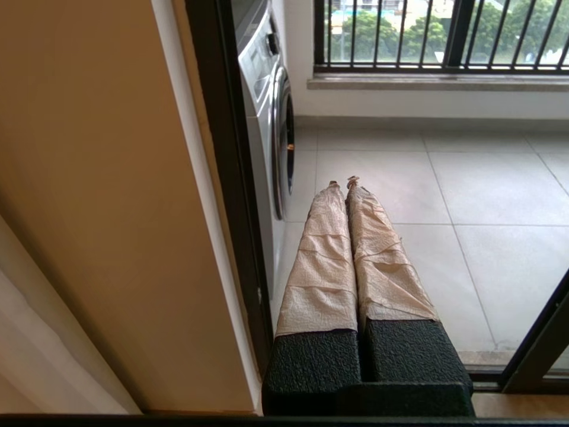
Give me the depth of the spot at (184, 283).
~69 cm
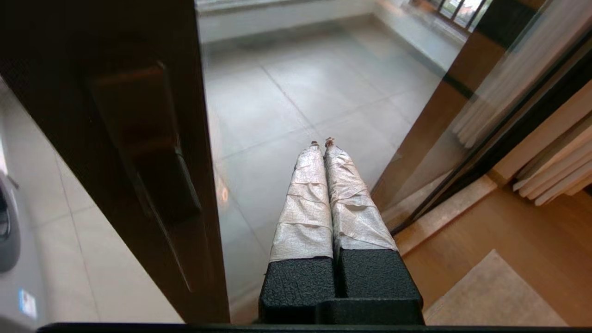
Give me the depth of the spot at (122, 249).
~109 cm
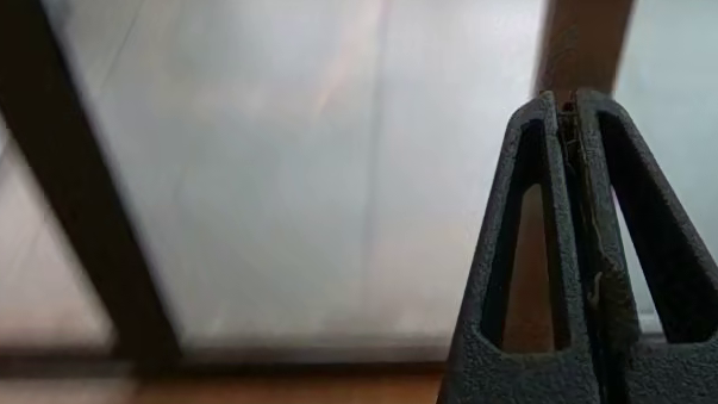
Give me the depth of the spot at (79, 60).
~81 cm
